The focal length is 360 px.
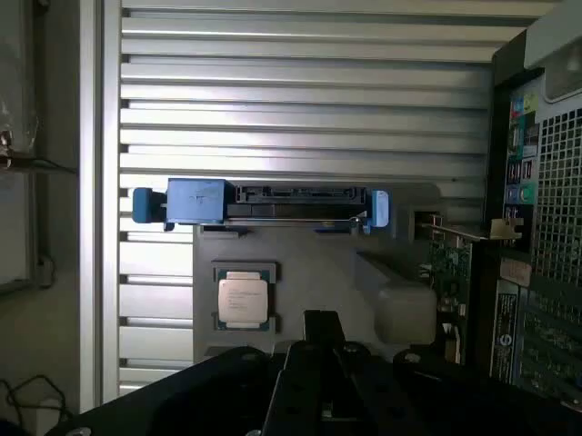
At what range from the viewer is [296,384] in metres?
0.087

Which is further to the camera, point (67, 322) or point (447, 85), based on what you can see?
point (67, 322)

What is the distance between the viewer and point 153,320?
0.330 meters

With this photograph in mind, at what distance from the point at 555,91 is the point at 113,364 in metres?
0.422

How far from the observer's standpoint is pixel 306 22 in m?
0.313

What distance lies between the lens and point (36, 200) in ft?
3.713

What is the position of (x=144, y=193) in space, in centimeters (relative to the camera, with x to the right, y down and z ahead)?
(-6.4, -1.3, 15.6)

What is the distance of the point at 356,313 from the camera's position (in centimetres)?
31.6

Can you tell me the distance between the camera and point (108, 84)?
0.319m

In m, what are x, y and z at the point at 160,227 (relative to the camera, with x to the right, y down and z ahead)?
(-0.118, 0.005, 0.326)

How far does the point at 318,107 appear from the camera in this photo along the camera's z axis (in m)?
0.317

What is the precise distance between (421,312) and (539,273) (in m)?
0.134

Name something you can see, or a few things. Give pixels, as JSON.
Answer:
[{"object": "black housing", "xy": [318, 391]}]

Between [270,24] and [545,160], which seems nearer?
[545,160]

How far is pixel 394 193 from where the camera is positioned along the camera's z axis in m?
0.316

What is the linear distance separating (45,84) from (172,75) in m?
1.068

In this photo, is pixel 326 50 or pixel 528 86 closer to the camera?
pixel 528 86

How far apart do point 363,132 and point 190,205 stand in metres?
0.204
